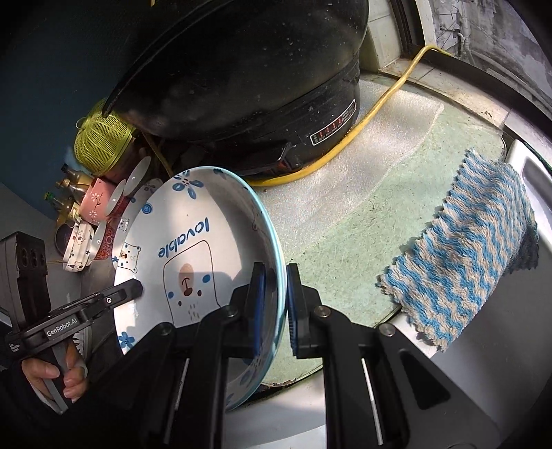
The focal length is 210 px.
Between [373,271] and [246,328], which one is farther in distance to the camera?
[373,271]

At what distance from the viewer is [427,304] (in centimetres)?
11.4

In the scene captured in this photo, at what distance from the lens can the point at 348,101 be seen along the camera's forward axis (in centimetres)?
17.3

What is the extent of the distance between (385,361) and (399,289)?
0.339ft

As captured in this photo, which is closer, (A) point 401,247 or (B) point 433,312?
(B) point 433,312

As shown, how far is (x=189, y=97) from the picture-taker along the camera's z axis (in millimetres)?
114

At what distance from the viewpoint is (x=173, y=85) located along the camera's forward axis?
0.100 m

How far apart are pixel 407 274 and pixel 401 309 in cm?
2.8

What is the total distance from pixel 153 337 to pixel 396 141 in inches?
9.52

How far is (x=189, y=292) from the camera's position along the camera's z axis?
0.156 metres

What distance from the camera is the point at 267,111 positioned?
5.58 inches

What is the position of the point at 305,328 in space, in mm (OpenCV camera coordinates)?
(12, 41, 72)

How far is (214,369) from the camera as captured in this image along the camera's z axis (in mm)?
49

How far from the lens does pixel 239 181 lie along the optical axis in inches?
5.06

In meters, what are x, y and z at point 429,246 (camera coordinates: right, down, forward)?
(0.124, 0.022, 0.133)

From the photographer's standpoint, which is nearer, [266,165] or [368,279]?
[368,279]

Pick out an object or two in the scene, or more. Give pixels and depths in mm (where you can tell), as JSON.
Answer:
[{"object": "striped cloth", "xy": [465, 248]}, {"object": "tilted bear-print plate", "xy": [193, 241], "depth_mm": 172}]

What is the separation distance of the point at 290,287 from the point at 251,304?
0.86 inches
